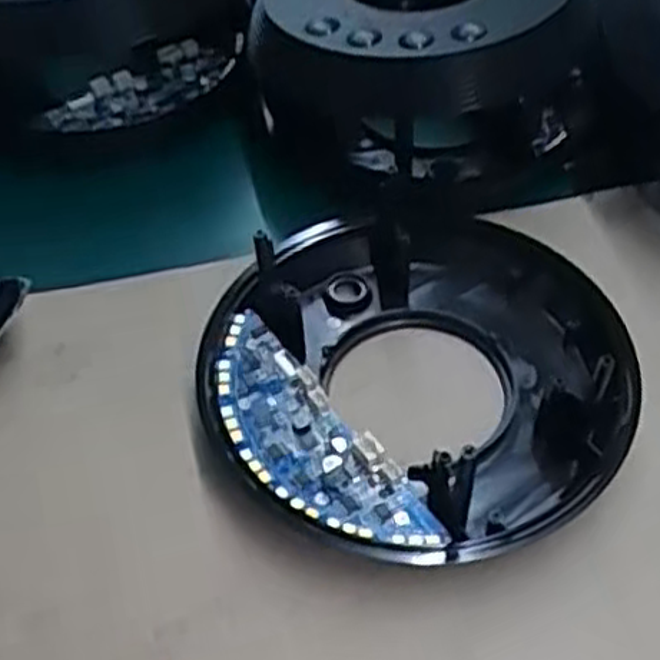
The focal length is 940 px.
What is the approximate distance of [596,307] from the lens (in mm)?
294

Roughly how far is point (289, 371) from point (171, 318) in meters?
0.050

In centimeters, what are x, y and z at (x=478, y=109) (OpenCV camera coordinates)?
(5.3, -7.8, 33.7)

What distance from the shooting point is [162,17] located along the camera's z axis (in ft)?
1.187

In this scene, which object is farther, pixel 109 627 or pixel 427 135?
pixel 427 135

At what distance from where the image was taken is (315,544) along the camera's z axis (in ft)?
0.823

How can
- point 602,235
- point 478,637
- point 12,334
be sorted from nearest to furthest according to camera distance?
point 478,637 → point 12,334 → point 602,235

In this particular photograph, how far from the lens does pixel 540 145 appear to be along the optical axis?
1.142 ft

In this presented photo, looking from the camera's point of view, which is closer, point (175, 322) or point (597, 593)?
point (597, 593)

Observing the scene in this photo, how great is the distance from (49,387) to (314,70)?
14.4 centimetres

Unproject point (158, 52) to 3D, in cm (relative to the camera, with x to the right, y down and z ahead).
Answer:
(-6.5, -10.5, 37.3)

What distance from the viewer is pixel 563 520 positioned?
250mm

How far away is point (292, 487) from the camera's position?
10.30 inches

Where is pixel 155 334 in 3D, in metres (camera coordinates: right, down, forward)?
(-0.057, 0.002, 0.314)

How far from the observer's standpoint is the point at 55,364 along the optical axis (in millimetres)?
307

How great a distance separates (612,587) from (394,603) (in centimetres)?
5.9

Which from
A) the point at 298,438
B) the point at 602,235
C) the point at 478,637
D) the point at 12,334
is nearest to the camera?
the point at 478,637

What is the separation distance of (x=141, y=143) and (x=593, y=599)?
24.6 cm

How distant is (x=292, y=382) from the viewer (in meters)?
0.283

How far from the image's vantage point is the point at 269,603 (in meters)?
0.249

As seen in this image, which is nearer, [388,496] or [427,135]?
[388,496]

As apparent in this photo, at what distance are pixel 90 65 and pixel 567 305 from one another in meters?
0.205

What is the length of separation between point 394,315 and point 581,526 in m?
0.097
